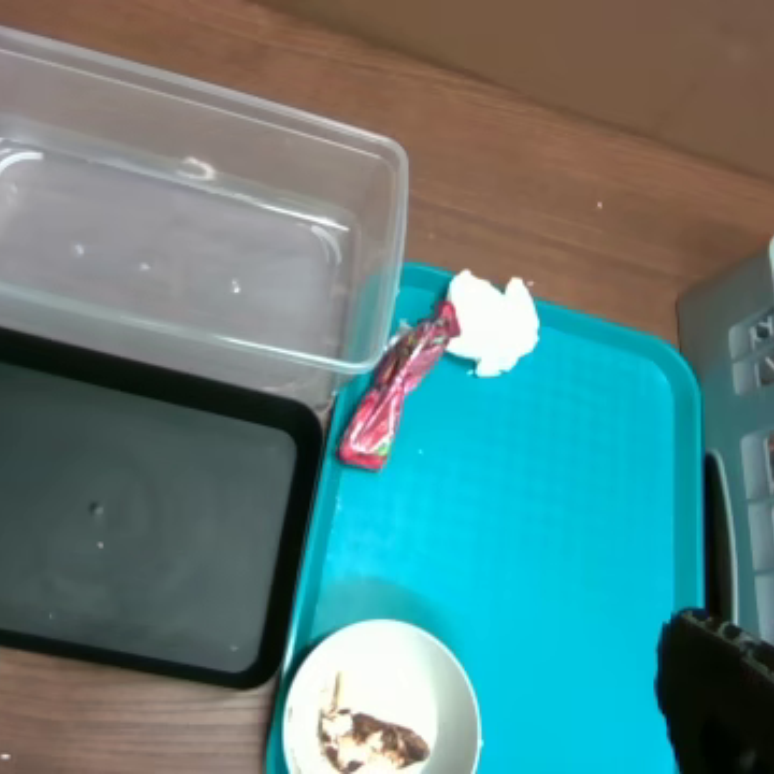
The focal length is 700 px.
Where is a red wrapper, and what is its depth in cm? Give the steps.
Location: (409, 357)
Edges: (352, 466), (445, 301)
Apparent size = sqrt((445 - 352)^2 + (466 - 301)^2) = 189 px
True size: about 14.1 cm
Distance = focal length * true size / apparent size = 700 * 14.1 / 189 = 52.2 cm
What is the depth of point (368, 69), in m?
0.653
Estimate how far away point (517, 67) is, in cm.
66.1
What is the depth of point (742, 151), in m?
0.703
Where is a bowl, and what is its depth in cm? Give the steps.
Location: (381, 665)
Edges: (289, 696), (474, 696)
Apparent size = 474 - 289 = 185 px
True size: about 11.4 cm
Distance = focal length * true size / apparent size = 700 * 11.4 / 185 = 43.1 cm
